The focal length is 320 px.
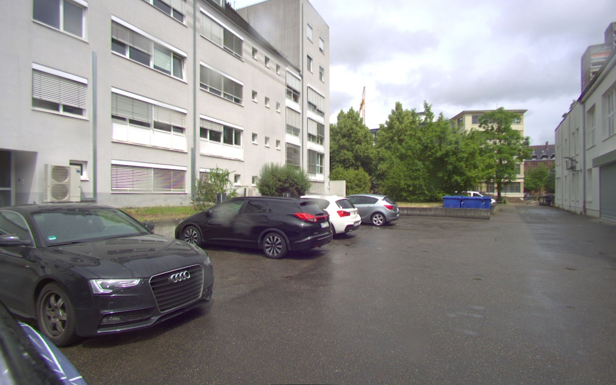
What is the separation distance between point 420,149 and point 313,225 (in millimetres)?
22126

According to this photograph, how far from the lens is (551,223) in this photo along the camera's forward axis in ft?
50.9

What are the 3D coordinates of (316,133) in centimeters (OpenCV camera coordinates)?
(144, -589, 3371)

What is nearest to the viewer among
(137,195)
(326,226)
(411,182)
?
(326,226)

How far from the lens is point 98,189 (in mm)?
13309

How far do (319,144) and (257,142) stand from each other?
11973 mm

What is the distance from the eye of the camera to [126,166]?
14.6m

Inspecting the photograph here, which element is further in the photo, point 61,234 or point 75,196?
point 75,196

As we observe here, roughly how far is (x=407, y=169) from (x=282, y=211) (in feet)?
73.3

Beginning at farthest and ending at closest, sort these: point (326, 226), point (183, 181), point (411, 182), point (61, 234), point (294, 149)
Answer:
point (294, 149)
point (411, 182)
point (183, 181)
point (326, 226)
point (61, 234)

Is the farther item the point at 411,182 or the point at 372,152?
the point at 372,152

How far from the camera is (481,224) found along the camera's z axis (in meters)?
15.6

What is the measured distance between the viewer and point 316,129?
3372 centimetres

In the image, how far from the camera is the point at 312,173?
3297 centimetres

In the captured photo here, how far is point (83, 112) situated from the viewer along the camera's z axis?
512 inches

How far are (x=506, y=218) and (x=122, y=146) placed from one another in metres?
21.7

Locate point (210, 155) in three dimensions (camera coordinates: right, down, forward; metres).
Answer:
(-5.68, -2.16, 19.54)

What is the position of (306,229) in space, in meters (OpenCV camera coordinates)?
(0.08, 0.88, 7.52)

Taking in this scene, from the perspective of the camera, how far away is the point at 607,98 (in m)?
19.5

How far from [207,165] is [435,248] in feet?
46.7

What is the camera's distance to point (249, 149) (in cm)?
2287

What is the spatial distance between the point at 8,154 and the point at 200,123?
28.6 ft
